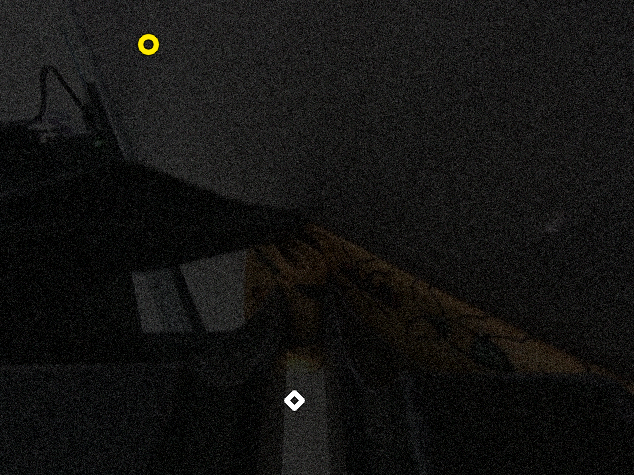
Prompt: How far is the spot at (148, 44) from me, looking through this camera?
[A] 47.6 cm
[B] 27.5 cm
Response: [B] 27.5 cm

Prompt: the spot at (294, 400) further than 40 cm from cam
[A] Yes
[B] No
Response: [B] No

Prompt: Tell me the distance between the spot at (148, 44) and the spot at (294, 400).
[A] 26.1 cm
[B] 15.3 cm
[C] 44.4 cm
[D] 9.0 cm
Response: [A] 26.1 cm

